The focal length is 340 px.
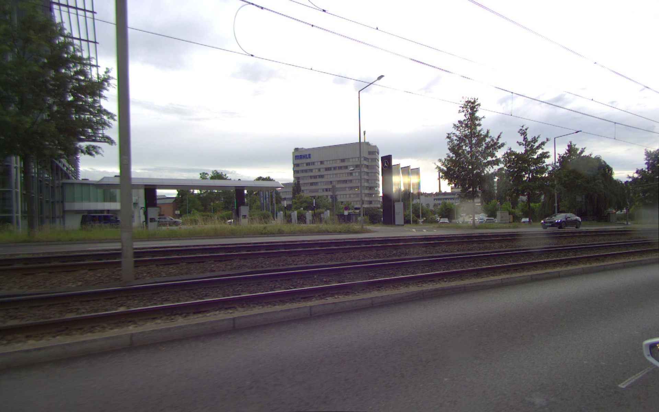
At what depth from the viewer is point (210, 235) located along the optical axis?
2053 cm

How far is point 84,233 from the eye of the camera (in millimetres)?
17622

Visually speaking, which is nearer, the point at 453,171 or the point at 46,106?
the point at 46,106

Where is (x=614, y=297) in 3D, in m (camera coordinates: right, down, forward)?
(4.91, 1.49, 5.88)

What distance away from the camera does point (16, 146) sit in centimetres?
1737

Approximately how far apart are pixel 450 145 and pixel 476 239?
23.5 meters

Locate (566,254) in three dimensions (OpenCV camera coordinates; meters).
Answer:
(7.80, 1.46, 11.24)

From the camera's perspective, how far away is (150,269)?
735 cm

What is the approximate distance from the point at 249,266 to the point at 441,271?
4644 millimetres

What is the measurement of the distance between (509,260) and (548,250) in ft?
15.8

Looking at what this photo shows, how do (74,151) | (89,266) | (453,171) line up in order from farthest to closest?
1. (453,171)
2. (74,151)
3. (89,266)

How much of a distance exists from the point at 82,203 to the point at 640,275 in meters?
54.5

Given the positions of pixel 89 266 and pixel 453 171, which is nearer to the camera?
pixel 89 266

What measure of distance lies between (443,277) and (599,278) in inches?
130

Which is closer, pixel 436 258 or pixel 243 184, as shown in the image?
pixel 436 258

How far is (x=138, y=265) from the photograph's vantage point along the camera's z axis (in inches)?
291

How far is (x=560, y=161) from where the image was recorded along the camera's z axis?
46.2 meters

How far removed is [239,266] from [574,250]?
509 inches

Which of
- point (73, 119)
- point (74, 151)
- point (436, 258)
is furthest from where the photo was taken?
point (74, 151)

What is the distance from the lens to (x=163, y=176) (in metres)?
30.3

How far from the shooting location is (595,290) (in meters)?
6.29

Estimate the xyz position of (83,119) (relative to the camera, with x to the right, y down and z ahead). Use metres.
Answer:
(-14.42, -4.96, 19.59)

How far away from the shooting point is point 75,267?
713cm
